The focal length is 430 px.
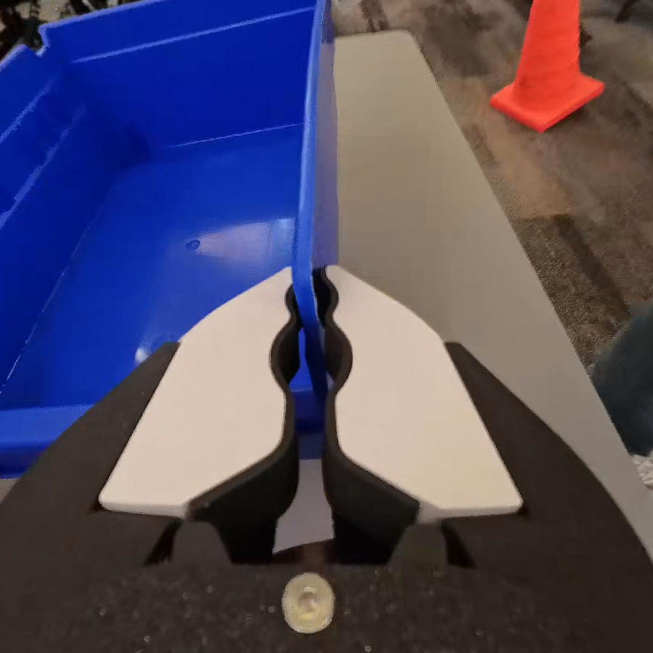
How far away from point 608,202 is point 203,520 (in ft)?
5.44

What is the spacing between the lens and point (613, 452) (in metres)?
0.23

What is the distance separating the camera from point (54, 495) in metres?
0.06

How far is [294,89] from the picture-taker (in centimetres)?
31.1

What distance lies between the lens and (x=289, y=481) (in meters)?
0.08

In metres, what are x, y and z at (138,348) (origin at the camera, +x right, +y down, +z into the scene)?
(-0.101, 0.011, 0.228)

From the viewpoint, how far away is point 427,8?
2.52 metres

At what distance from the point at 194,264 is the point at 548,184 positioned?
59.77 inches

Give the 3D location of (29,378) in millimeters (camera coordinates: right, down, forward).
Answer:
(-161, 27, 230)

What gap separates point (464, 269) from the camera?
315 millimetres

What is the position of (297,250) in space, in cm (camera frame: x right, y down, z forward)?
(-0.8, -2.2, 11.9)

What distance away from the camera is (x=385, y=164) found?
40.4 centimetres

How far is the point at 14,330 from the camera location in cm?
23.9

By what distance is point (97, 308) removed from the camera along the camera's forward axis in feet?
0.82
